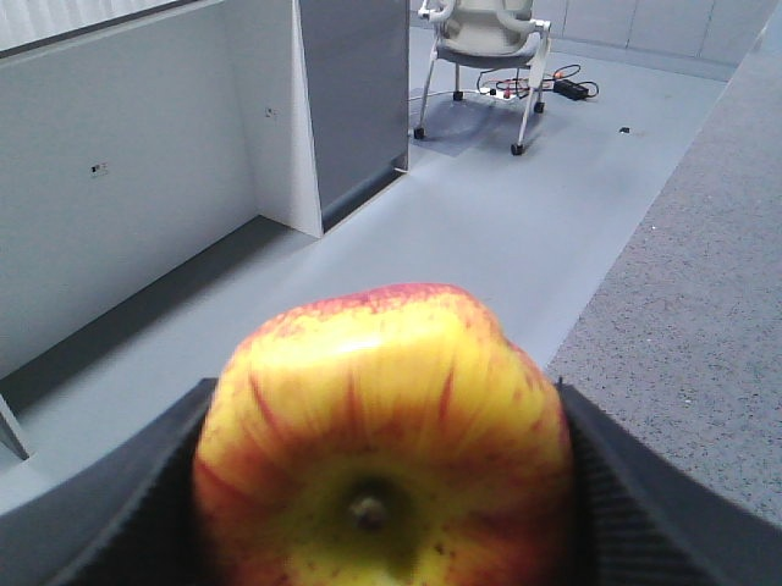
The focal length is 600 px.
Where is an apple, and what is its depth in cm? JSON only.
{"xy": [384, 444], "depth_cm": 8.9}
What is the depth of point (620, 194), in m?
2.511
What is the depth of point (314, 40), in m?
1.912
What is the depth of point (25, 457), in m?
1.535
